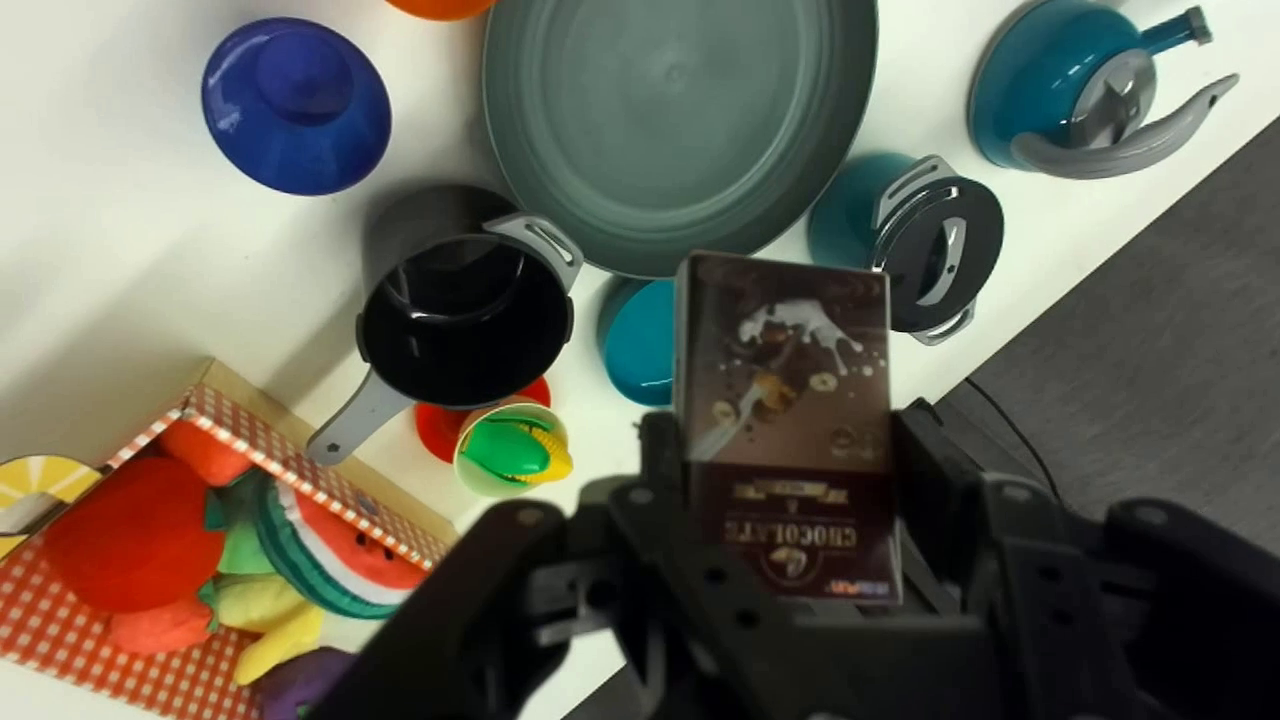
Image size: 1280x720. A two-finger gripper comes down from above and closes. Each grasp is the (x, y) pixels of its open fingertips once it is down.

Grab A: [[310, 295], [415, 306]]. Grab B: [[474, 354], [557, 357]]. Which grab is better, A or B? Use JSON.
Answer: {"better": "A", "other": "slips"}

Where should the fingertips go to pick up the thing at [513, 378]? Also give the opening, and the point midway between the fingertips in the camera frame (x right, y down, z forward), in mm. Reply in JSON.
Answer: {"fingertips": [[498, 267], [561, 176]], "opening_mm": 63, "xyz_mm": [-63, -78, 411]}

